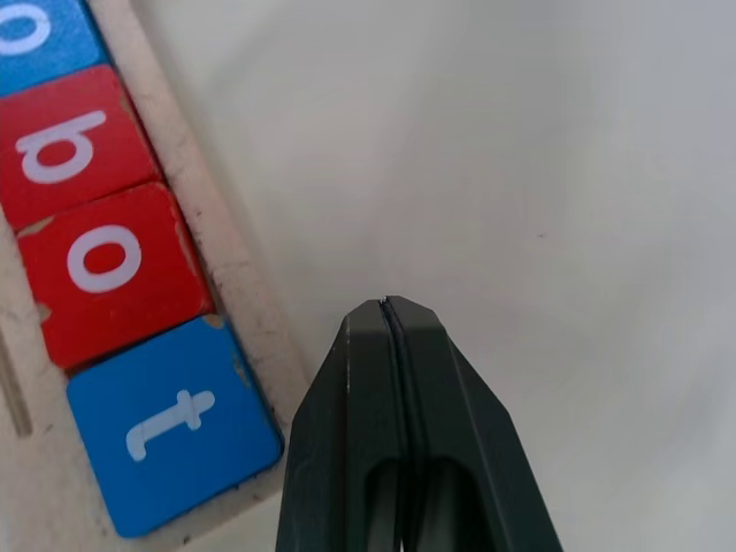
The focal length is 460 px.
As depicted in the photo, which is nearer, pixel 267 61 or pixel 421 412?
pixel 421 412

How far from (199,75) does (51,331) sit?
7.3cm

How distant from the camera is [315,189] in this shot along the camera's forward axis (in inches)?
4.44

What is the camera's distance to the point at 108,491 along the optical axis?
0.267 feet

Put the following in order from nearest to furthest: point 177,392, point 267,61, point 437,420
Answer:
point 437,420 → point 177,392 → point 267,61

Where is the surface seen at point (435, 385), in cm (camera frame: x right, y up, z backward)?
(1.1, -1.6, -6.5)

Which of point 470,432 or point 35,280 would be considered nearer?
point 470,432

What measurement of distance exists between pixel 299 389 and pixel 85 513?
0.145 ft

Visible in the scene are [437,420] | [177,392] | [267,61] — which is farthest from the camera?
[267,61]

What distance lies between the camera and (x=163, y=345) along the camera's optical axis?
0.088 metres

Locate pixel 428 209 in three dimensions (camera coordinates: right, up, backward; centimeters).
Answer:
(1.7, 1.7, -11.6)

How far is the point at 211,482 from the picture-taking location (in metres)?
0.083

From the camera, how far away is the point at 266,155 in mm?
114

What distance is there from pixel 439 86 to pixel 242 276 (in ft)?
0.249

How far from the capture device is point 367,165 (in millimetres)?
116

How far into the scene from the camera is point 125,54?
10.8 cm

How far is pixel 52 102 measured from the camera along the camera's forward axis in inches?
3.88

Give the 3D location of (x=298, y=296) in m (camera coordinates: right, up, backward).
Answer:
(-0.014, -0.005, -0.105)

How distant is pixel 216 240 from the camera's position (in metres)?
0.100

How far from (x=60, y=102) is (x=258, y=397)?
0.077 meters
